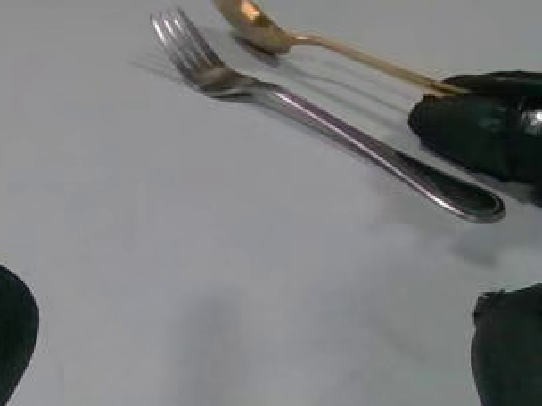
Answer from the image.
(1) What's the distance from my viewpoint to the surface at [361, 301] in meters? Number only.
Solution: 0.240
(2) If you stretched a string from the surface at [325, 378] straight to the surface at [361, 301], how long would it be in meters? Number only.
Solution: 0.035
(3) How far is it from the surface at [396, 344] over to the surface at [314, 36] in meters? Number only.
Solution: 0.205
